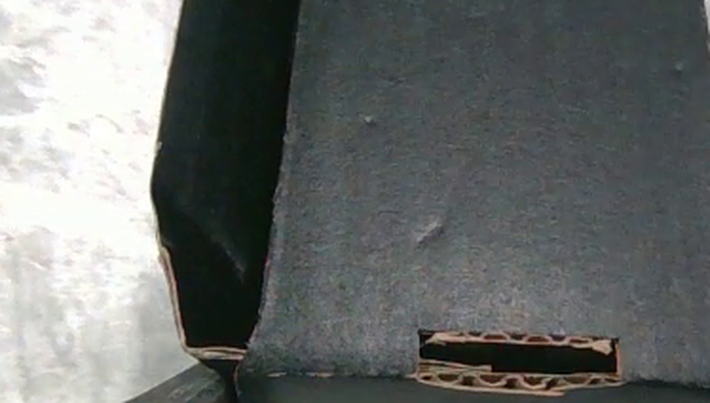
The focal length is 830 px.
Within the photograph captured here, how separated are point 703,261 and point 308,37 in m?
0.074

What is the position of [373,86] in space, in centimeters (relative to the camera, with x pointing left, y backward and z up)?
(-0.4, -13.9, 1.9)

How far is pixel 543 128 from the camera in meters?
0.135

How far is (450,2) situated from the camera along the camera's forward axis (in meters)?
0.148

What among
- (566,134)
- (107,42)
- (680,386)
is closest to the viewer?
(680,386)

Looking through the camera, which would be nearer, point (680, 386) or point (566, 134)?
point (680, 386)

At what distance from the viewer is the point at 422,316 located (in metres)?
0.119

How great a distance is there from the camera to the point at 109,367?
237 millimetres

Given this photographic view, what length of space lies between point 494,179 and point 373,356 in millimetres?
35

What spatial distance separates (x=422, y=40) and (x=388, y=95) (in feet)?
0.043

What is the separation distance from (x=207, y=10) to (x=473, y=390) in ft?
0.267

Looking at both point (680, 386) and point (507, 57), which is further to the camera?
point (507, 57)

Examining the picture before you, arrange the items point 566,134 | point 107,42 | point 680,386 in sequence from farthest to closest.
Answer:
point 107,42 → point 566,134 → point 680,386

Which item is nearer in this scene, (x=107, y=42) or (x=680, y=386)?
(x=680, y=386)

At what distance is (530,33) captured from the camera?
0.475 feet

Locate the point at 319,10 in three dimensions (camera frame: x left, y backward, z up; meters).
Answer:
(0.005, -0.146, 0.032)

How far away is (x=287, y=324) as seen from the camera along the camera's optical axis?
11.9 centimetres

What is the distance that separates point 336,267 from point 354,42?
4.1cm

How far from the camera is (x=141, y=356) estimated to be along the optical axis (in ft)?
0.775

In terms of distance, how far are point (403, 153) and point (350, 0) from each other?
3.1cm

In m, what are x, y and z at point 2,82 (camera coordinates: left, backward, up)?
(0.094, -0.256, 0.032)

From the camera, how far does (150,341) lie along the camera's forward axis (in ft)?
0.777

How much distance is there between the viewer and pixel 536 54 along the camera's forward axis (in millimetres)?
143
